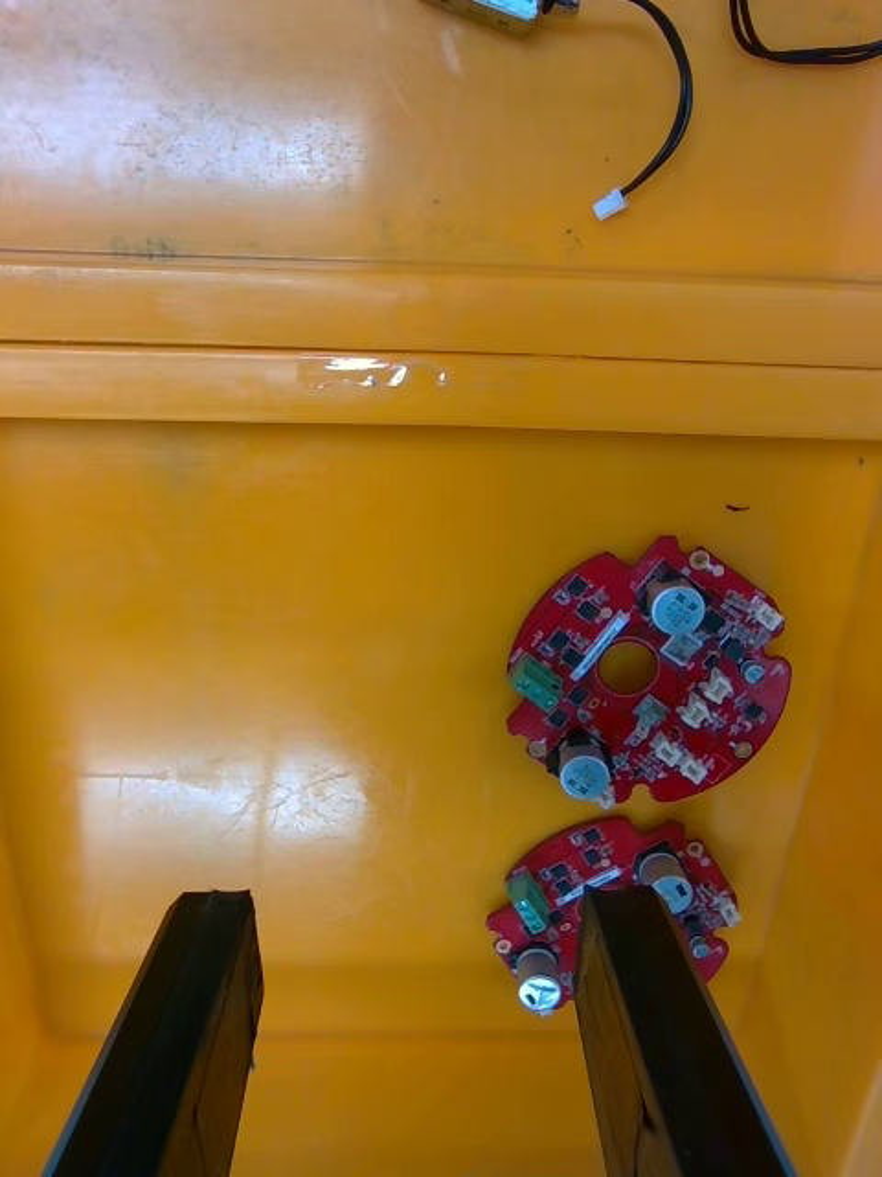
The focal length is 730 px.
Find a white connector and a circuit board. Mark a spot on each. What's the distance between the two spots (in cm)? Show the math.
White connector: pixel (614, 203), depth ≈ 19.5 cm
Circuit board: pixel (715, 692), depth ≈ 23.8 cm
Offset across the image ≈ 14.7 cm
Depth offset = 23.8 - 19.5 = 4.3 cm
Total distance = sqrt(offset across the image^2 + depth offset^2) = sqrt(14.7^2 + 4.3^2) = 15.3 cm
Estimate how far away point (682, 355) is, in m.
0.151
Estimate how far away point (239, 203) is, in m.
0.197
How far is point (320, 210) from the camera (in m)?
0.198
